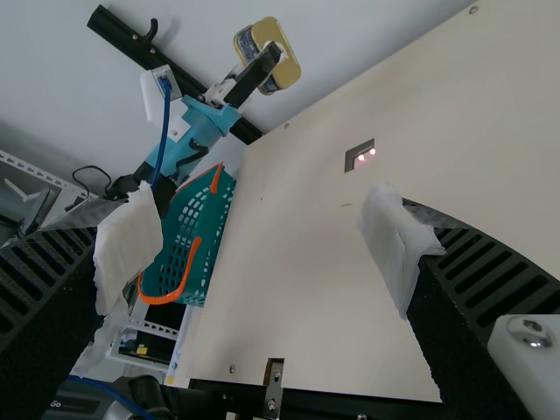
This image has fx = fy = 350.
depth at the teal basket - 79.5 centimetres
viewer distance to pixel (339, 256) - 52.9 centimetres
